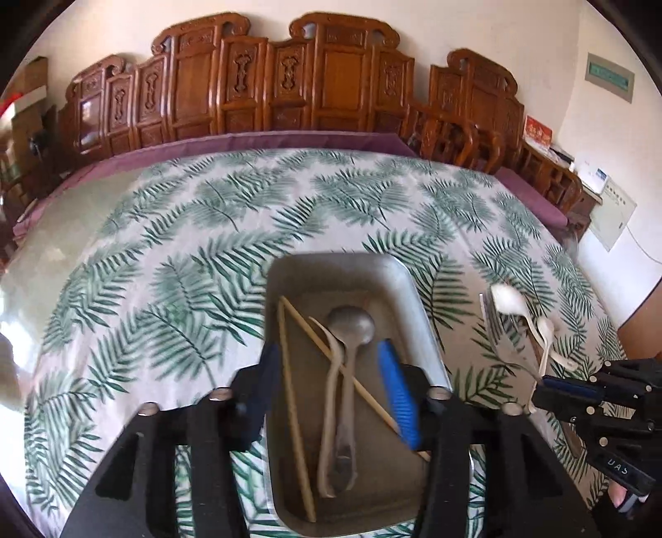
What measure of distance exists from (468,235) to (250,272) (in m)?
0.335

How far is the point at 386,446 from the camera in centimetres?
16.3

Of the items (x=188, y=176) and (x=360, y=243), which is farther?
(x=188, y=176)

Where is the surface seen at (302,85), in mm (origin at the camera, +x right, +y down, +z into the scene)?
(-126, -891, 896)

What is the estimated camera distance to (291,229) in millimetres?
325

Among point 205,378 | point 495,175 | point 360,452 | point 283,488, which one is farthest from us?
point 495,175

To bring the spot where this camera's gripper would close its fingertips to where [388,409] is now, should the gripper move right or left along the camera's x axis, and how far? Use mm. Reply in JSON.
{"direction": "right", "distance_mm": 48}

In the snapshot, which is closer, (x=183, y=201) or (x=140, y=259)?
(x=140, y=259)

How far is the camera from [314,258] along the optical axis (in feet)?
0.720

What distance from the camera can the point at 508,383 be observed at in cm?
20.1

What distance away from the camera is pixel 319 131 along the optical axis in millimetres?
1013

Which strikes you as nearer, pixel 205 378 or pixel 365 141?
pixel 205 378

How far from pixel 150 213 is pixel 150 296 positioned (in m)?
0.191

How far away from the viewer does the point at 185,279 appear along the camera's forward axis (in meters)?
0.252

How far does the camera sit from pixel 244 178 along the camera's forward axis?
41.6 centimetres

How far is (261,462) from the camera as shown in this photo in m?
0.147

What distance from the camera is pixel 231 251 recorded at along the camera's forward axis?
28.8 centimetres

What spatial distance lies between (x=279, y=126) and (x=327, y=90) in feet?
0.936

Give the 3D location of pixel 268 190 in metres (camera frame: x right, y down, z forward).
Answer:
(-0.101, -0.149, 0.390)

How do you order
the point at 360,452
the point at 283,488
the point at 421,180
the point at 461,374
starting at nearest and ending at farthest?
the point at 283,488
the point at 360,452
the point at 461,374
the point at 421,180

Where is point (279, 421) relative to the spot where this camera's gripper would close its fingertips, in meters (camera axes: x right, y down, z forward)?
(-0.038, 0.070, 0.038)

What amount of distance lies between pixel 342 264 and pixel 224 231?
179 mm

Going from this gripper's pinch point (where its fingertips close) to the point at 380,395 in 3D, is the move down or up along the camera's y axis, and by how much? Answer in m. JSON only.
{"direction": "down", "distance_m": 0.059}

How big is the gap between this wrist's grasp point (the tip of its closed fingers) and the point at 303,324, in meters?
0.095

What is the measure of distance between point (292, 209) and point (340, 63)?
1.030 metres

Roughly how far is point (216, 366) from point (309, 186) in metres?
0.323

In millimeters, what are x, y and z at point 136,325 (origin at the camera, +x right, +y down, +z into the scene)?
(-200, 46, 204)
